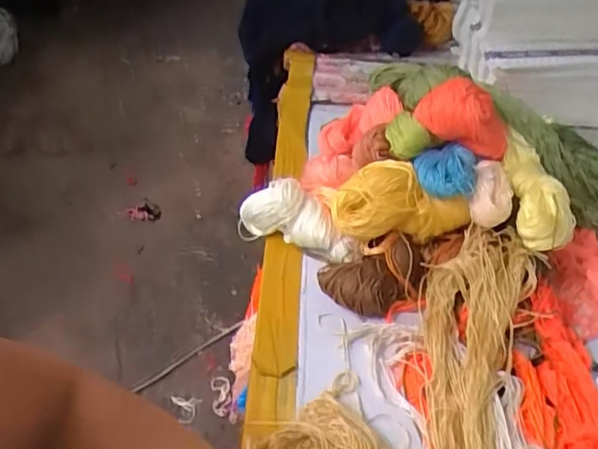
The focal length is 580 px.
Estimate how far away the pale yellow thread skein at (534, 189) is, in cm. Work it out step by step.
Endpoints: (512, 127), (546, 251)
True size ≈ 12.6 cm
Size in pixels = √((546 - 512)² + (251 - 127)²) = 129 px
Distance from the camera = focal length · true size / size in pixels = 580 · 12.6 / 129 = 56.7 cm
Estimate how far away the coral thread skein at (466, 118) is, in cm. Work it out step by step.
Endpoints: (425, 95), (504, 155)
True size ≈ 9.8 cm
Size in pixels = √((504 - 425)² + (155 - 95)²) = 99 px
Distance from the camera = focal length · true size / size in pixels = 580 · 9.8 / 99 = 57.4 cm
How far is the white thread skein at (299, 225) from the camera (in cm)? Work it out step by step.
Endpoints: (239, 210), (359, 251)
True size ≈ 13.4 cm
Size in pixels = √((359 - 239)² + (251 - 210)²) = 127 px
Distance from the camera = focal length · true size / size in pixels = 580 · 13.4 / 127 = 61.2 cm
